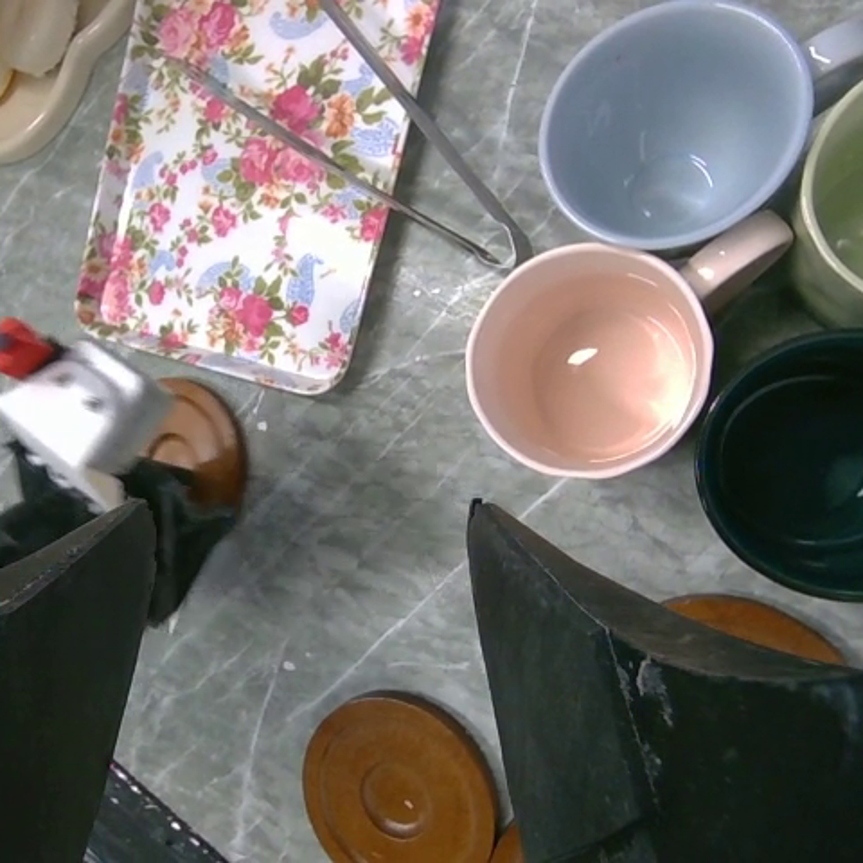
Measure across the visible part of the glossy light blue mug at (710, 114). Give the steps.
Real span: about 8.3 cm
Edges: (604, 31), (788, 175)
Apparent span = sqrt((788 - 604)^2 + (175 - 31)^2) = 234 px
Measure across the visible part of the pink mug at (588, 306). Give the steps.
Real span: about 7.9 cm
Edges: (518, 269), (711, 373)
Apparent span = sqrt((711 - 518)^2 + (373 - 269)^2) = 219 px
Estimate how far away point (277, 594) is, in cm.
42.1
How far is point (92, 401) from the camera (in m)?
0.268
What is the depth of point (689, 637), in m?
0.077
